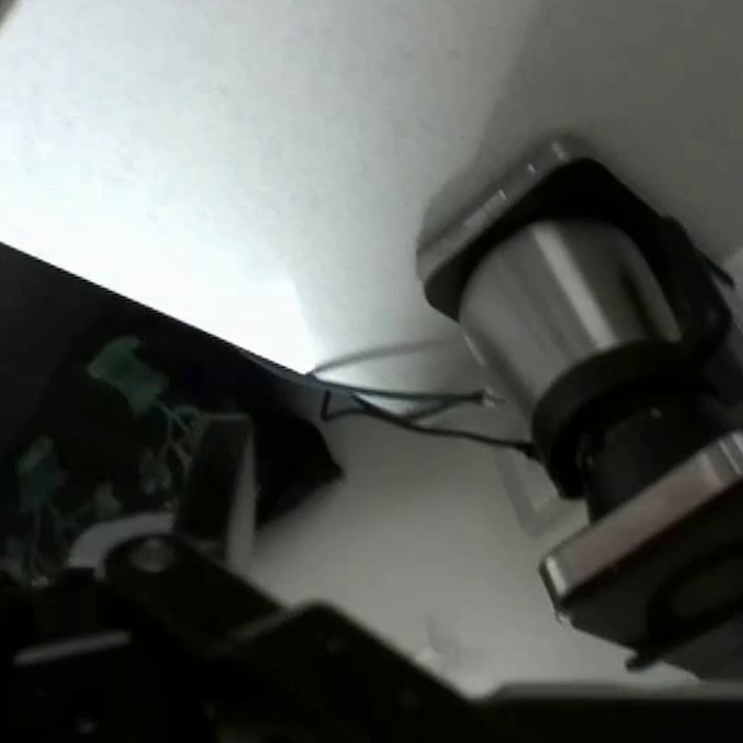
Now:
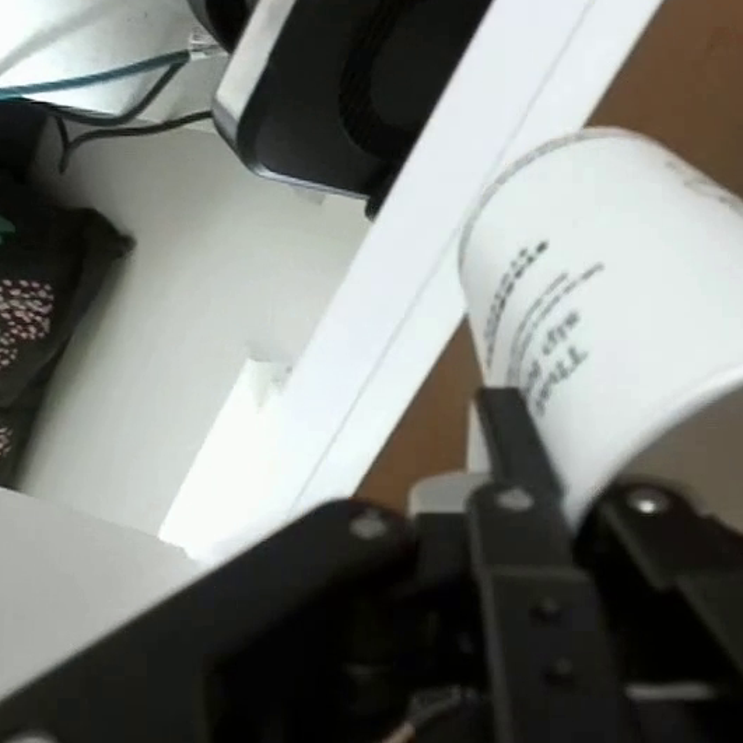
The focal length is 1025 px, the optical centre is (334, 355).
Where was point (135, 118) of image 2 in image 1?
[408, 420]
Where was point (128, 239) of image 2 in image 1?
[338, 469]
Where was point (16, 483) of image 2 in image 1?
hidden
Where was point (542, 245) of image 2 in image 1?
out of view
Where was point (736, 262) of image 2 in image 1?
out of view
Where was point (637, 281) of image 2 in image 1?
out of view
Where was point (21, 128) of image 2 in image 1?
hidden
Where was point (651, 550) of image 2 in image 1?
on the gripper
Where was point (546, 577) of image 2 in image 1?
on the gripper
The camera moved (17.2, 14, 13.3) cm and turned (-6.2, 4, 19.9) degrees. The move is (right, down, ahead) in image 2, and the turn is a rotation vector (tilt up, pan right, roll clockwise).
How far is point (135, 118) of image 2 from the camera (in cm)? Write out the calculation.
Match in image 1: (408, 420)
Lens distortion: small
Corrected for the turn = (408, 420) rotated by (6.2, -4, -19.9) degrees = (336, 294)
Shift in x = 336 − 135 = 201 px
Pixels from centre = 336 − 334 = 2 px
Depth = (focal length × move right − pixels from centre × move ahead) ÷ shift = (1025 × 17.2 − 2 × 13.3) ÷ 201 = (17630 − 26.6) ÷ 201 = 17603.4 ÷ 201 = 87.6 cm
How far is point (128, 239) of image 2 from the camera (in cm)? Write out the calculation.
Match in image 1: (338, 469)
Lens distortion: small
Corrected for the turn = (338, 469) rotated by (6.2, -4, -19.9) degrees = (287, 364)
Shift in x = 287 − 128 = 159 px
Pixels from centre = 287 − 334 = -47 px
Depth = (focal length × move right − pixels from centre × move ahead) ÷ shift = (1025 × 17.2 − (-47) × 13.3) ÷ 159 = (17630 − (-625.1)) ÷ 159 = 18255.1 ÷ 159 = 114.8 cm
